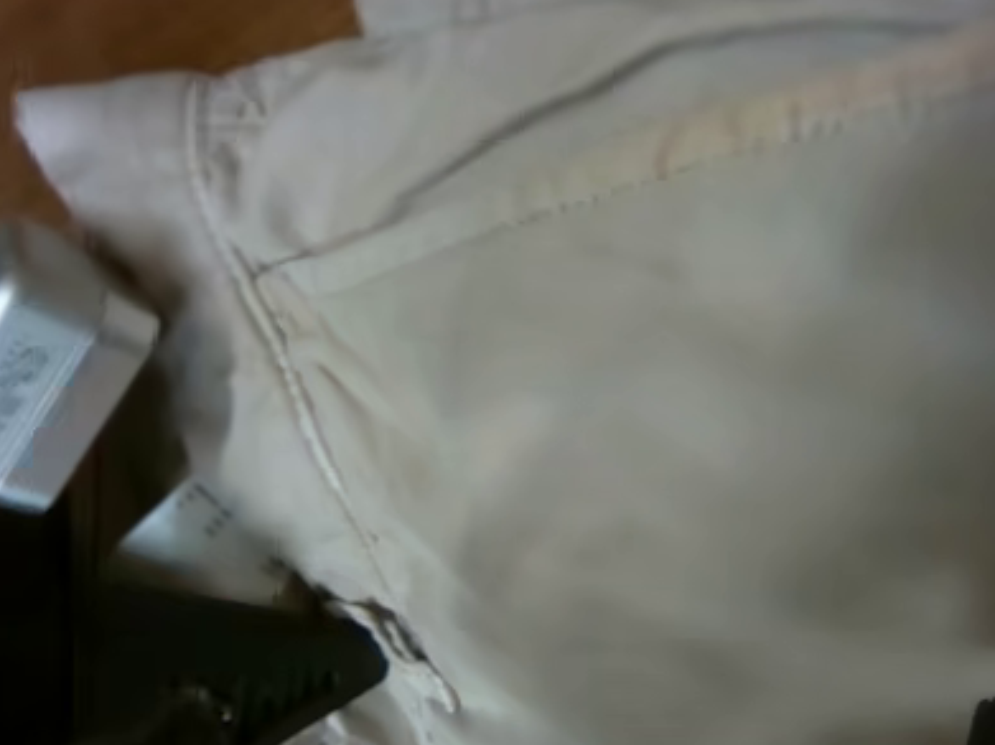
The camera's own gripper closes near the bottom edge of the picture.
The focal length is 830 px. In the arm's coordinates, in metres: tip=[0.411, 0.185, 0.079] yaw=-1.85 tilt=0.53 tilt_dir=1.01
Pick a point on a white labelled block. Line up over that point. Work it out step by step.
White labelled block: pixel (19, 362)
Spot straight below the gripper: (796, 512)
Error right in the image ≈ -0.108 m
Error up in the image ≈ 0.032 m
Image right, in the arm's axes = (cos(yaw), sin(yaw)) = (cos(-1.85), sin(-1.85)) = (-0.276, -0.961)
Image up, in the arm's axes = (-sin(yaw), cos(yaw)) = (0.961, -0.276)
Move = error right × image right + error up × image up = -0.108 × (-0.276, -0.961) + 0.032 × (0.961, -0.276) = (0.061, 0.095) m
Target = tip + move = (0.411, 0.185) + (0.061, 0.095) = (0.472, 0.280) m
Distance to move = √(0.061² + 0.095²) = 0.113 m
Lined up already (within 0.02 m)? 0.113 ≥ 0.02, so no
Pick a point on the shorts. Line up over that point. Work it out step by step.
Shorts: pixel (807, 413)
Spot straight below the gripper: (796, 512)
Error right in the image ≈ 0.000 m
Error up in the image ≈ 0.020 m
Image right, in the arm's axes = (cos(yaw), sin(yaw)) = (cos(-1.85), sin(-1.85)) = (-0.276, -0.961)
Image up, in the arm's axes = (-sin(yaw), cos(yaw)) = (0.961, -0.276)
Move = error right × image right + error up × image up = 0.000 × (-0.276, -0.961) + 0.020 × (0.961, -0.276) = (0.019, -0.006) m
Target = tip + move = (0.411, 0.185) + (0.019, -0.006) = (0.430, 0.179) m
Distance to move = √(0.019² + (-0.006)²) = 0.01992 m
Lined up already (within 0.02 m)? 0.01992 < 0.02, so yes
